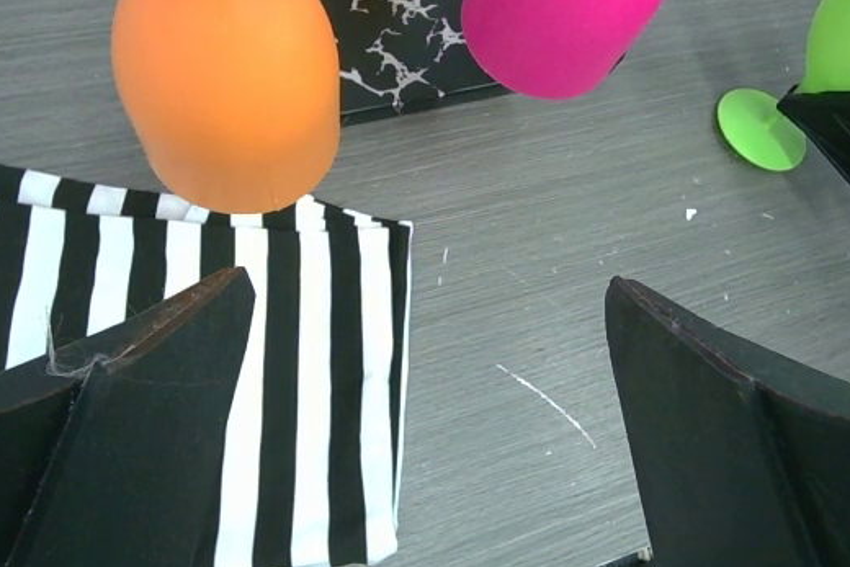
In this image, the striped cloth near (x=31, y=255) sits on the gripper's left.
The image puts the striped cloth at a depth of 34.8 centimeters.
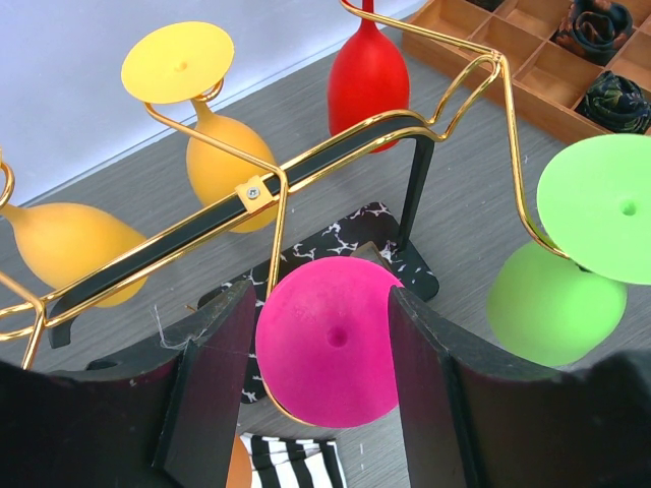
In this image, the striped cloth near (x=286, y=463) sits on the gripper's left.
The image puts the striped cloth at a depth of 41.3 centimeters.
